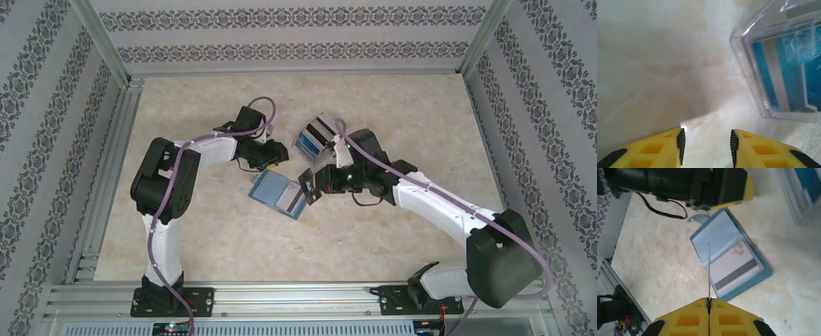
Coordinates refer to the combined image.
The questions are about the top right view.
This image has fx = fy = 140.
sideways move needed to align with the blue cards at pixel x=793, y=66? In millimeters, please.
Approximately 64mm to the right.
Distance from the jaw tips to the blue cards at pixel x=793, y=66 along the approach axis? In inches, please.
About 1.2in, forward only.
